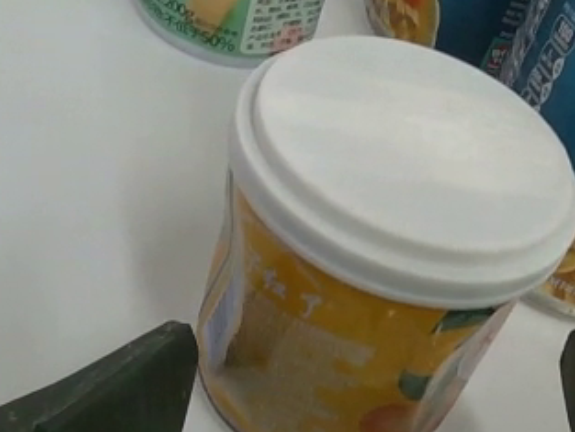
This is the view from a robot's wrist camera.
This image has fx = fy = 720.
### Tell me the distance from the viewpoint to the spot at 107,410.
11.0 cm

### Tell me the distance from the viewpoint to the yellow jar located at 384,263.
10.8 cm

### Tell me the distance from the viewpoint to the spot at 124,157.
21.0 cm

